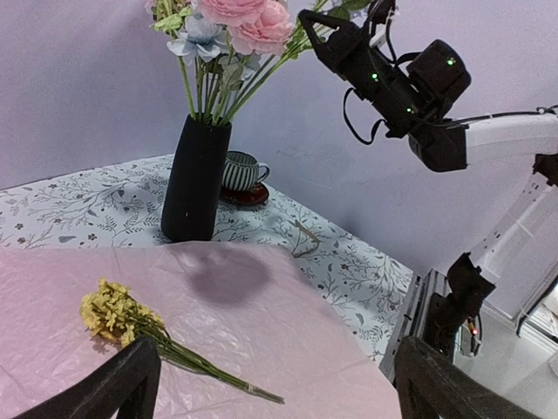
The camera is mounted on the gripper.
| camera proximity the spot at pixel (419, 211) vs the spot at pixel (160, 321) | The spot at pixel (160, 321) |
| which nearer the spot at pixel (369, 208) or the spot at pixel (48, 308) | The spot at pixel (48, 308) |
| point-to-point distance the spot at pixel (419, 211)–the spot at pixel (48, 308) | 75.7 centimeters |
| closer one (the spot at pixel (358, 296), the spot at pixel (219, 17)) | The spot at pixel (219, 17) |
| spatial distance the spot at pixel (358, 296) to the spot at pixel (182, 300) | 31.1 centimeters |
| depth to the spot at pixel (182, 300) | 38.5 centimeters |
